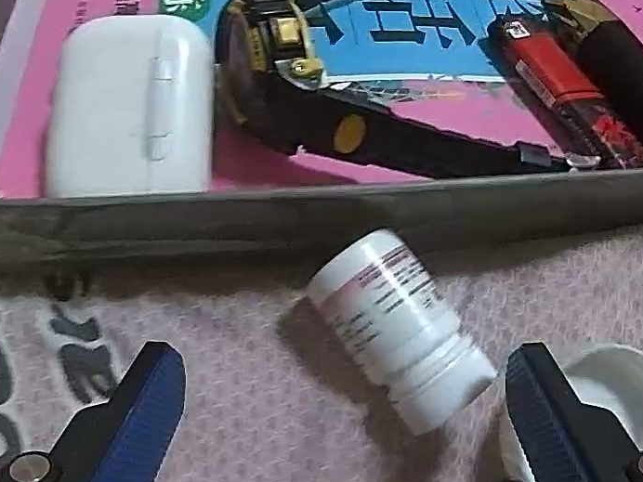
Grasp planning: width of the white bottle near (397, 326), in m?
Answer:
0.026 meters
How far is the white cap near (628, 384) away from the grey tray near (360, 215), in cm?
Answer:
8.9 centimeters
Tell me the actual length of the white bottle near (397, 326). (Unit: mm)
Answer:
47 millimeters
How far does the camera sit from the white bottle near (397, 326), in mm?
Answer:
128 millimeters
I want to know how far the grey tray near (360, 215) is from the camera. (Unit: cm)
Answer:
13.5 centimeters
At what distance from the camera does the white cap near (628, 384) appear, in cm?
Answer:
14.0 centimeters
